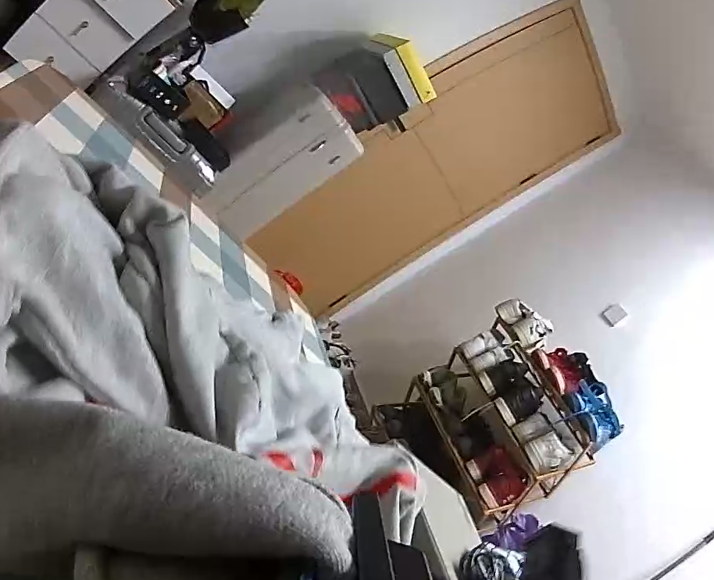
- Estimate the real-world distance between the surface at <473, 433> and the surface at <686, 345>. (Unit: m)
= 0.9
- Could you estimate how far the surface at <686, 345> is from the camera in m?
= 1.6
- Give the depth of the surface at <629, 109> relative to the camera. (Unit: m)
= 2.2
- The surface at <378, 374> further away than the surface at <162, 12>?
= yep
